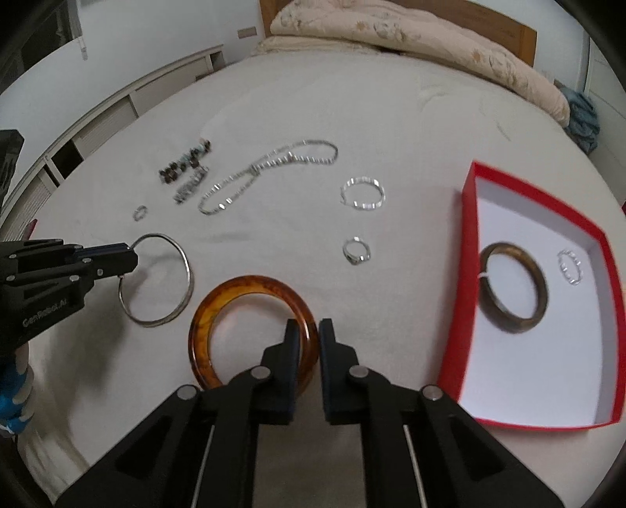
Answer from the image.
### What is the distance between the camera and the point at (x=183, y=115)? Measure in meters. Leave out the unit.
0.407

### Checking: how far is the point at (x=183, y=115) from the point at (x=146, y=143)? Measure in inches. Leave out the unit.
4.6

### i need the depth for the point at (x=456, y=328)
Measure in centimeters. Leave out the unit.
11.9

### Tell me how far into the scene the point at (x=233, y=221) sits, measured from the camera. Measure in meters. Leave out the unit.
0.192

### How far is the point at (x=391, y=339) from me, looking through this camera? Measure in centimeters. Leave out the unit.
12.9

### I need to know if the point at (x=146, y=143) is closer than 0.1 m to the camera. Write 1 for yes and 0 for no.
0

